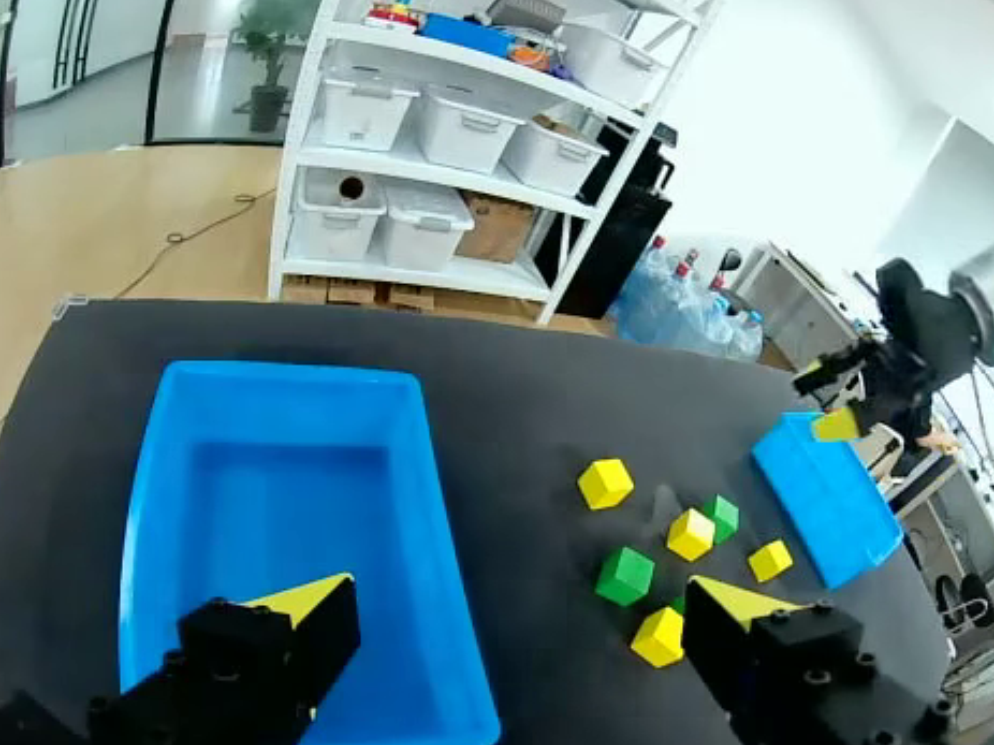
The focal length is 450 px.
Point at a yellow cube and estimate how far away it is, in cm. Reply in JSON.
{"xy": [606, 484], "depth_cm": 36.0}
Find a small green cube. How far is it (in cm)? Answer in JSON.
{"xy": [720, 509], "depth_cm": 39.5}
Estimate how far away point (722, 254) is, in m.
2.313
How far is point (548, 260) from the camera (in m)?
1.932
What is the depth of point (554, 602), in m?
0.302
